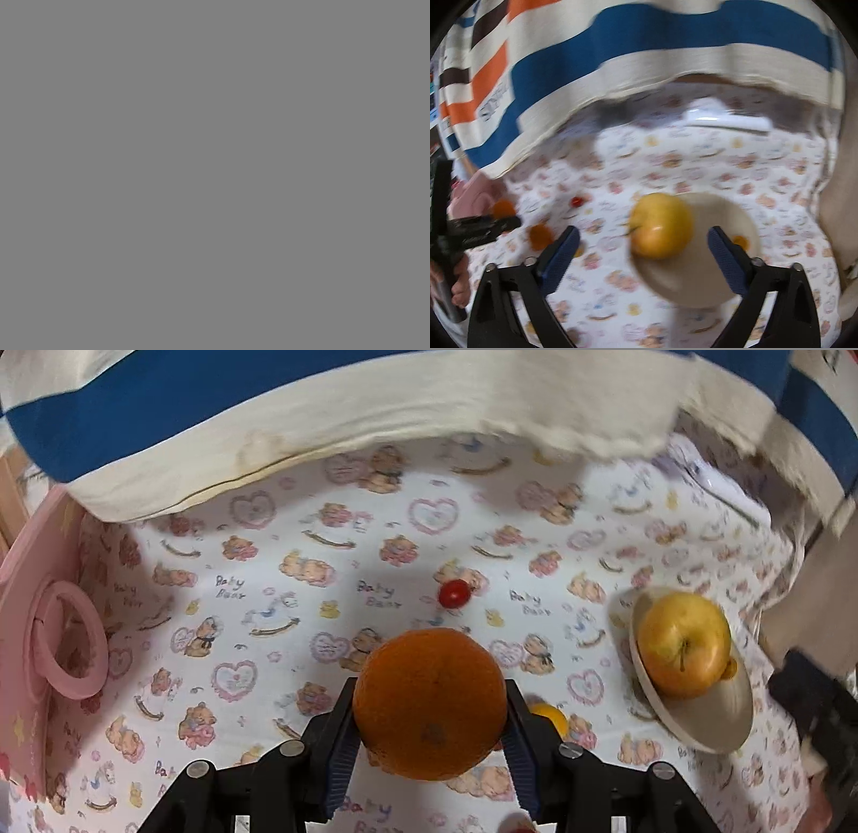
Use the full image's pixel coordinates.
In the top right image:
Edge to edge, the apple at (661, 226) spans 8.2 cm.
